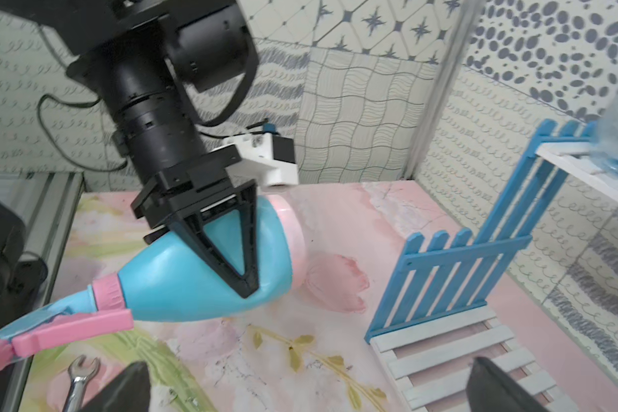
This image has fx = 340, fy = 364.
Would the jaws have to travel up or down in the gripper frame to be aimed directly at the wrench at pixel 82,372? It's down in the gripper's frame.
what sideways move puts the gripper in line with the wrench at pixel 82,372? 23.0 centimetres left.
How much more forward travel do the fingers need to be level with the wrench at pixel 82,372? About 16.3 centimetres, forward only.
